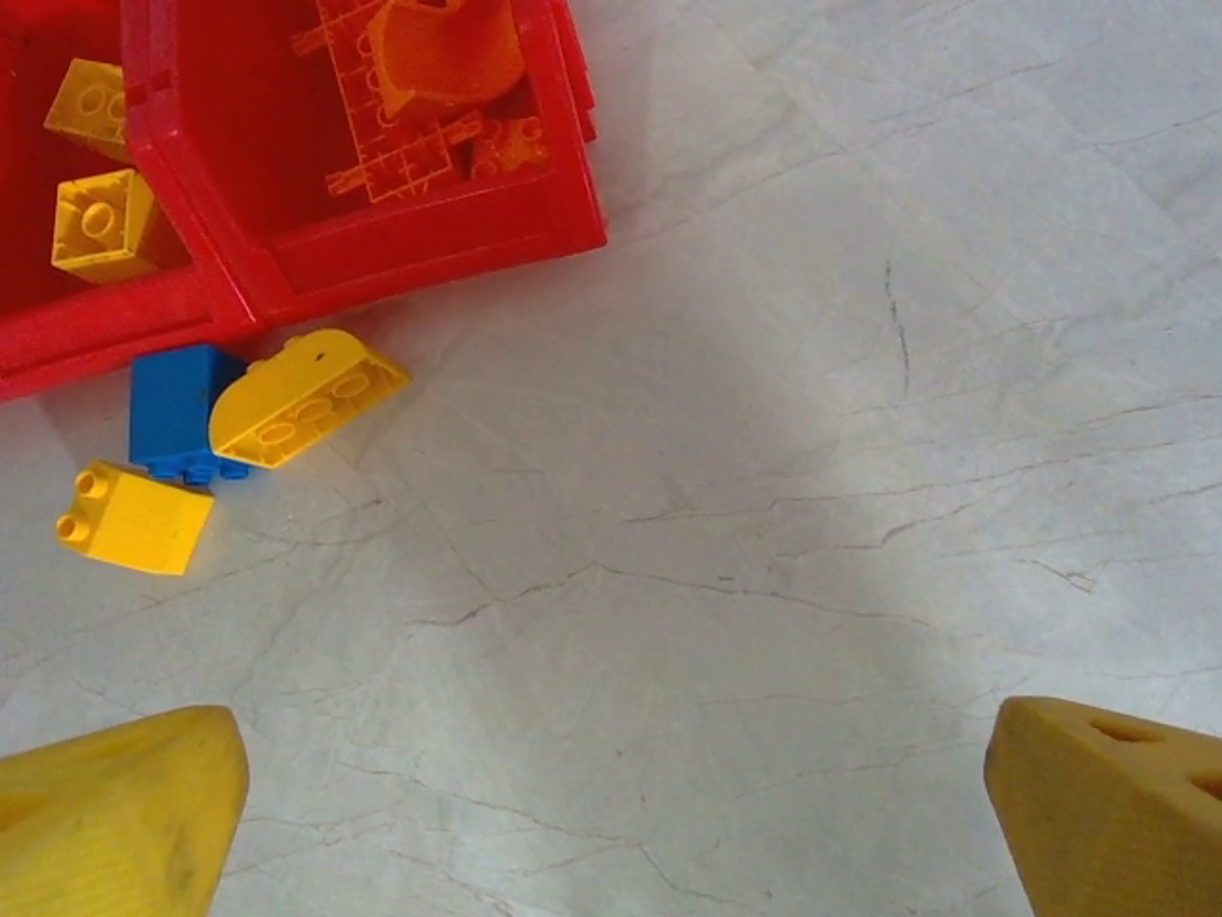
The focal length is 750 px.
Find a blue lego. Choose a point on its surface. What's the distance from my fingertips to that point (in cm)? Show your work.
Where the fingertips would meet: at (614, 744), depth ≈ 9.3 cm
Blue lego: at (176, 411), depth ≈ 25.6 cm
Ahead = object depth - fingertip depth = 25.6 - 9.3 = 16.3 cm
Right of the fingertips ≈ -14.8 cm
Down from the fingertips ≈ -5.2 cm
Distance = √(ahead² + right² + down²) = √(16.3² + (-14.8)² + (-5.2)²) = 22.6 cm
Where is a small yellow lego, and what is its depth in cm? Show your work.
Position in the image: (134, 516)
Edges: (119, 563), (147, 476)
Apparent size = √((147 - 119)² + (563 - 476)²) = 91 px
True size ≈ 3.2 cm
Depth = focal length × true size / apparent size = 750 × 3.2 / 91 = 26.4 cm
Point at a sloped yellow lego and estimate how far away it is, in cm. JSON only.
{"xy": [308, 396], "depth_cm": 24.9}
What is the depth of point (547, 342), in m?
0.27
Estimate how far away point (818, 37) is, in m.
0.26
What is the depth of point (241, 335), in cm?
25.9
